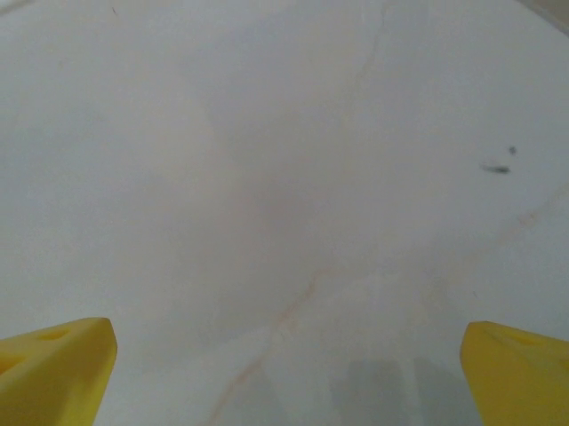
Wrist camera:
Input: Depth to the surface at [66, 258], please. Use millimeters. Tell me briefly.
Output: Along the camera's viewing axis, the surface at [66, 258] is 192 millimeters out.
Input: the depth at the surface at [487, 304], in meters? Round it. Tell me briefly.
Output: The z-distance from the camera to the surface at [487, 304] is 0.14 meters.
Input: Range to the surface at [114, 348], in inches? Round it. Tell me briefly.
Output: The camera is separated from the surface at [114, 348] by 4 inches.
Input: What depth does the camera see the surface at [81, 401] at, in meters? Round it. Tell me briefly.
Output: In this image, the depth of the surface at [81, 401] is roughly 0.08 meters.
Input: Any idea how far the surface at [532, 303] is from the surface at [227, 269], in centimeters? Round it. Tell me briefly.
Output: Between the surface at [532, 303] and the surface at [227, 269], the distance is 13 centimeters.
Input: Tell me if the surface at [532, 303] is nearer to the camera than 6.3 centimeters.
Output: No.
